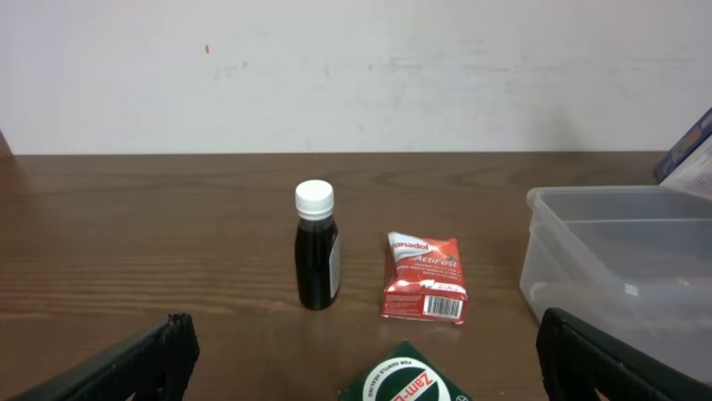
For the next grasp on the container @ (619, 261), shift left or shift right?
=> right
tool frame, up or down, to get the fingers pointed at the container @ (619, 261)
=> down
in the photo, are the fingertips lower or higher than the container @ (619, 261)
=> lower
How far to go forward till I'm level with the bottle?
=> 171 mm
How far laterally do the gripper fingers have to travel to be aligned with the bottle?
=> left 32 mm
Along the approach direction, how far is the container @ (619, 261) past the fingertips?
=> 202 mm
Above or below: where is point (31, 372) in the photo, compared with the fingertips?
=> below
